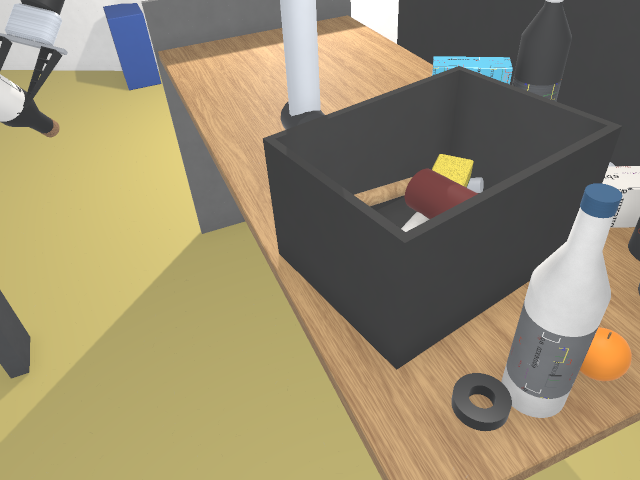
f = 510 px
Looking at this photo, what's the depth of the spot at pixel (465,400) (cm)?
62 cm
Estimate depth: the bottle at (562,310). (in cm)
50 cm
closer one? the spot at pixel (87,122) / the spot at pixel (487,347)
the spot at pixel (487,347)
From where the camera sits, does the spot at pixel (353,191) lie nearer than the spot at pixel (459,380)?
no
